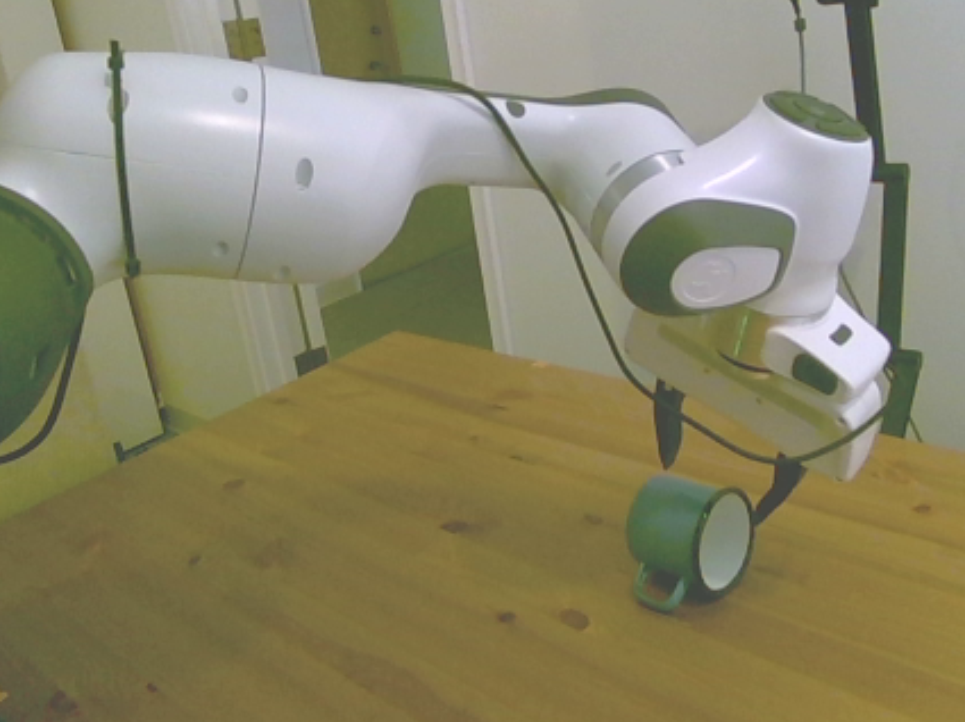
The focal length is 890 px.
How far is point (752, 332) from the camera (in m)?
0.593
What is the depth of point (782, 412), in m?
0.632
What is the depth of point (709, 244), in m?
0.504
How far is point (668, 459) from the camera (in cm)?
74.3
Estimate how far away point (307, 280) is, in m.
0.441
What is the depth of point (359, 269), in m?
0.452
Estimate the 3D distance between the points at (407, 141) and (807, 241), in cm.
25.8
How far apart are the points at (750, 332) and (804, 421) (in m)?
0.084
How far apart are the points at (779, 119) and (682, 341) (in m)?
0.214
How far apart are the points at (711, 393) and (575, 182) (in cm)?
20.8
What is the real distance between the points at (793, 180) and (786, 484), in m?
0.262
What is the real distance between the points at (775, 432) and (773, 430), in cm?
0.2
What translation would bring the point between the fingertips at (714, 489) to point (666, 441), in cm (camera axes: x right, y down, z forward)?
-3.9, -3.9, 0.3
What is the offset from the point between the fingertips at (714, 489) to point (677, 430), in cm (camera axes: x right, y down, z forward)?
-3.1, -5.0, -0.8
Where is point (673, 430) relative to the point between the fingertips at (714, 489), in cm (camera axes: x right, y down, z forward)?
-3.5, -5.0, -0.8
